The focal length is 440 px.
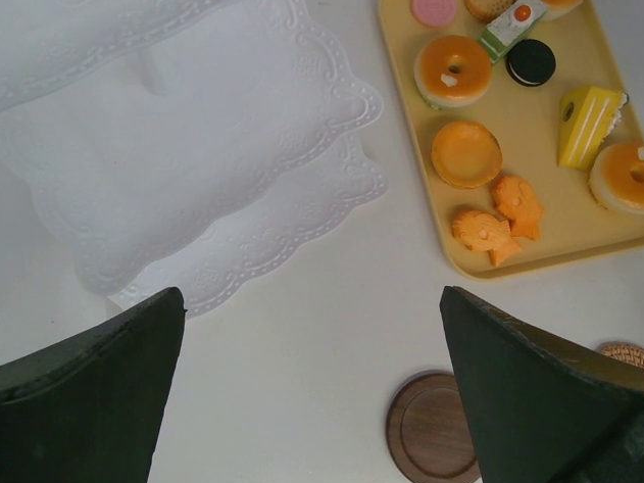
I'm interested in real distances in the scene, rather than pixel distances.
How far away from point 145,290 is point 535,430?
13.10 inches

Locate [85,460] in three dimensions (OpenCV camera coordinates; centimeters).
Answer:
(-4.6, 4.3, 8.4)

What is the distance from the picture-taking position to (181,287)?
1.184ft

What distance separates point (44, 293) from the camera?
0.359 m

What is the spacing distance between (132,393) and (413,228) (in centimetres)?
32.1

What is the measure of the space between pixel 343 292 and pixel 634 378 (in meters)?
0.307

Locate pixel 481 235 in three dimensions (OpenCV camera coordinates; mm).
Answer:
(138, -5, 381)

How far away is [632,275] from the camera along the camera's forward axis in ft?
1.314

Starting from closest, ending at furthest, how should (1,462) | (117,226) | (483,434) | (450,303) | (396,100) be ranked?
(1,462) → (483,434) → (450,303) → (117,226) → (396,100)

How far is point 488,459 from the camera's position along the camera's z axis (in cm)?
11.0

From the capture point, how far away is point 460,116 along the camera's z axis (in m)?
0.422

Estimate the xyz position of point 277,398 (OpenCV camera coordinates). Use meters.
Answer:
(-0.037, 0.128, 0.354)

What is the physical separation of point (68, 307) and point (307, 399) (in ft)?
0.692

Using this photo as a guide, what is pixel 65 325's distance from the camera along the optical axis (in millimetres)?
354

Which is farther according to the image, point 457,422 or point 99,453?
point 457,422

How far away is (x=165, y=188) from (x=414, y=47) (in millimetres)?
305

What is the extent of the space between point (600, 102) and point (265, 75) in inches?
12.17

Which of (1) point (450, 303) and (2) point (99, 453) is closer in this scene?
(2) point (99, 453)

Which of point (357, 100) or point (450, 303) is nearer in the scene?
point (450, 303)

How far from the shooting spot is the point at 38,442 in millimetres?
71

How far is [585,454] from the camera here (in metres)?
0.070

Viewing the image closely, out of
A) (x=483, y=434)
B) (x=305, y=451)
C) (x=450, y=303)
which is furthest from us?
(x=305, y=451)

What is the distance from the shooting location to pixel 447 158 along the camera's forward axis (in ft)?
1.282
